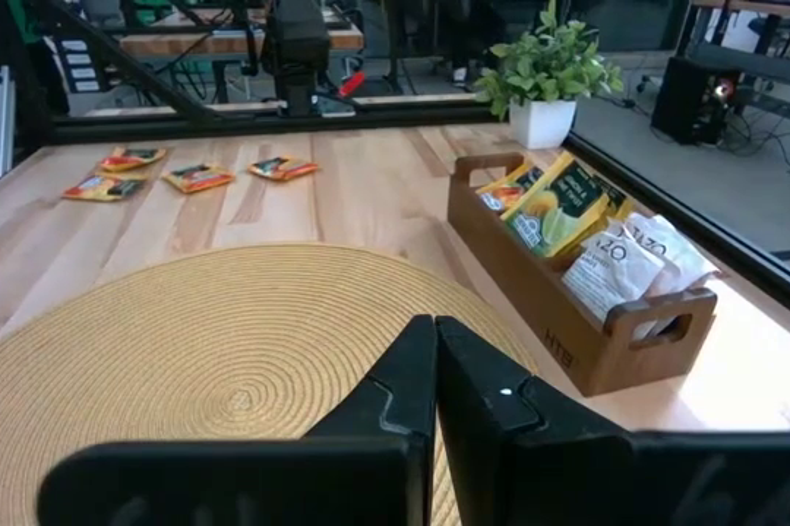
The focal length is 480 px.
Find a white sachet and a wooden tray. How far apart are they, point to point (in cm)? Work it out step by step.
White sachet: at (609, 278), depth ≈ 29.0 cm
Wooden tray: at (609, 364), depth ≈ 28.1 cm
Gap across the image ≈ 5.1 cm
Depth gap = 29.0 - 28.1 = 0.9 cm
Distance = sqrt(gap across the image^2 + depth gap^2) = sqrt(5.1^2 + 0.9^2) = 5.2 cm
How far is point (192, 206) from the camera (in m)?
0.507
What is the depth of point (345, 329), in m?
0.338
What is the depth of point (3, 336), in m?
0.329
